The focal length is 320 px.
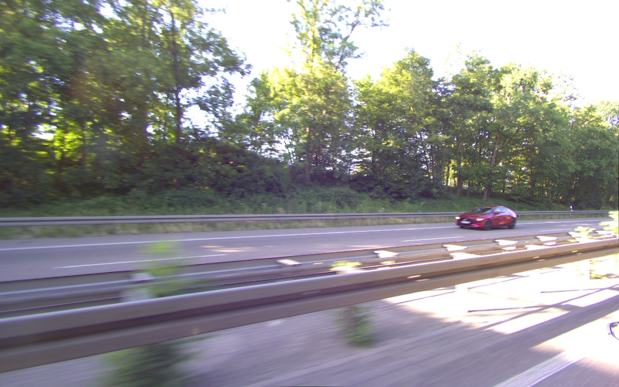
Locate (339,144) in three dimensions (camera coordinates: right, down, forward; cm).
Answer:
(211, -369, 2381)

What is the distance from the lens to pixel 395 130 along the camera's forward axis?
31762 mm

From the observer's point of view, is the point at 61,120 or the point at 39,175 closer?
the point at 61,120

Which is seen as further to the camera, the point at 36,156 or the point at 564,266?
the point at 36,156

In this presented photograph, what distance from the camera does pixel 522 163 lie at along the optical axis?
37176mm

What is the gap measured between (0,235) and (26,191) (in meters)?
4.58

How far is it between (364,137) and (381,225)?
10817 millimetres

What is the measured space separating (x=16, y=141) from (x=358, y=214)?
19.0 m

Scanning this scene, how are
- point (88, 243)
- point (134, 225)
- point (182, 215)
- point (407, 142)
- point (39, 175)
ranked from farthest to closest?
point (407, 142), point (39, 175), point (182, 215), point (134, 225), point (88, 243)

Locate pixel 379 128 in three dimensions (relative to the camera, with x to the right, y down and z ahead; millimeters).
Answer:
(5847, -5578, 27549)

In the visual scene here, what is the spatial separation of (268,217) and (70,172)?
1029cm

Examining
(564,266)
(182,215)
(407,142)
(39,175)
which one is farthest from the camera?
(407,142)

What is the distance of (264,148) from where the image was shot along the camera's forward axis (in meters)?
35.2

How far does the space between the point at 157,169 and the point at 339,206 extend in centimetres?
1249

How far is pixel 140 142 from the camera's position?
20.3 meters

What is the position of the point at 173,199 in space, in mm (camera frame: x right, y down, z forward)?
(-8079, 190, 18550)

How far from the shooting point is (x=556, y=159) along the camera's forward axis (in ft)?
117

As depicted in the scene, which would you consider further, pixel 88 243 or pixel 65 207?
pixel 65 207

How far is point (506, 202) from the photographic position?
36.3 metres

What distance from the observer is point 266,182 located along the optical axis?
72.1 ft

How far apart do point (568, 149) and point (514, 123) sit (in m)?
14.1

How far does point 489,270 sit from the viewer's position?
13.6 ft

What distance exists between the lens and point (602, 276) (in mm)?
6450
